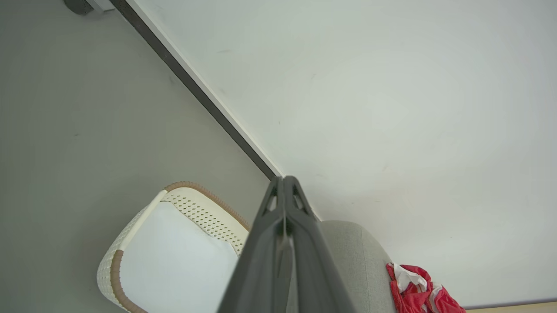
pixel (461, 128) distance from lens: 64.2cm.
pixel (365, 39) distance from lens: 54.7cm.
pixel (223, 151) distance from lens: 76.3cm.
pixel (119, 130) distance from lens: 49.1cm.
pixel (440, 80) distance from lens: 57.3cm.
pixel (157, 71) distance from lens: 64.0cm.
